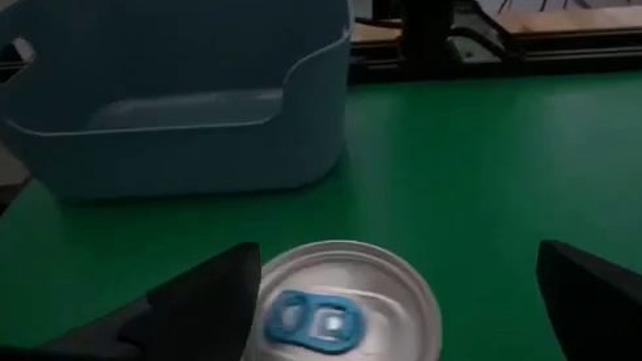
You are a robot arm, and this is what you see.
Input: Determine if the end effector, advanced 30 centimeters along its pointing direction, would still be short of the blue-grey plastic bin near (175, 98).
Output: yes
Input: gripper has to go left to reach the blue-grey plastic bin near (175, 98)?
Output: yes
